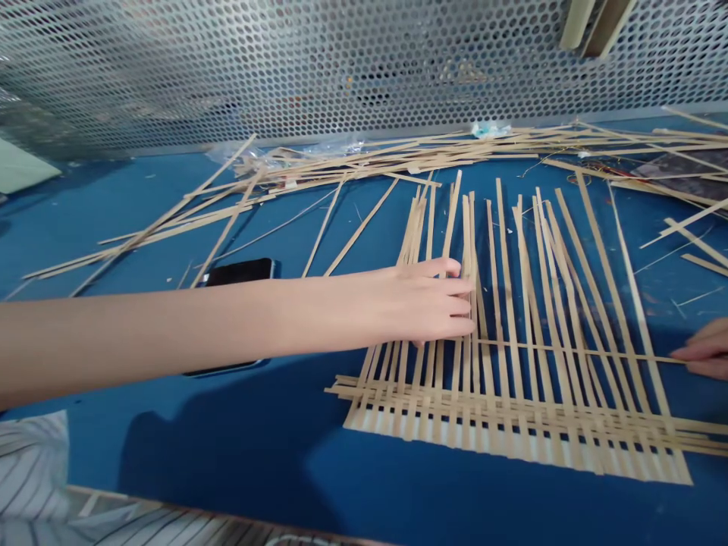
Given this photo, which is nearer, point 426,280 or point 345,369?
point 426,280

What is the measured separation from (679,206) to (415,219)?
11.31 inches

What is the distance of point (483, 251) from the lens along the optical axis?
0.761ft

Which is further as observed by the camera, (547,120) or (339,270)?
(547,120)

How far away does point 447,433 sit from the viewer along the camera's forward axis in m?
0.16

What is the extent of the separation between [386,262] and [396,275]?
0.365 ft

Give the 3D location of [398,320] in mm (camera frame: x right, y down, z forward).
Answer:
(20, 36, 136)

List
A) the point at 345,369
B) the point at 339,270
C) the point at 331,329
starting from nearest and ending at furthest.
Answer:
the point at 331,329, the point at 345,369, the point at 339,270

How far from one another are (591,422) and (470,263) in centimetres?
17.0

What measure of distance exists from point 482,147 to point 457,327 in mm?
360

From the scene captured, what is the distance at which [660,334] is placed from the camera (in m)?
0.14

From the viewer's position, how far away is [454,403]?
163 mm

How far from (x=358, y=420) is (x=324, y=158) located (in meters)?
0.46

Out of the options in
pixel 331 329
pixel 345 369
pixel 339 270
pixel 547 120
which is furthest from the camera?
pixel 547 120

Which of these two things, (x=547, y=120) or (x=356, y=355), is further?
(x=547, y=120)

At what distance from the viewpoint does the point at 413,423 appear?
0.17 meters

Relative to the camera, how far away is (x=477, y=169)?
304 millimetres

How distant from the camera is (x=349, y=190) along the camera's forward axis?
1.168 ft

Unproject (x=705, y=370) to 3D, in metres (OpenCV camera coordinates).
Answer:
(0.215, 0.083, 0.111)

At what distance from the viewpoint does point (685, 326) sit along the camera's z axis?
141 millimetres

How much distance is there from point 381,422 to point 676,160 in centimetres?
47.7

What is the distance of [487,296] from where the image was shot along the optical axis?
0.665 ft

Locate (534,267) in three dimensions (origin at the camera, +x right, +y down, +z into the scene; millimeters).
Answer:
(166, -8, 205)
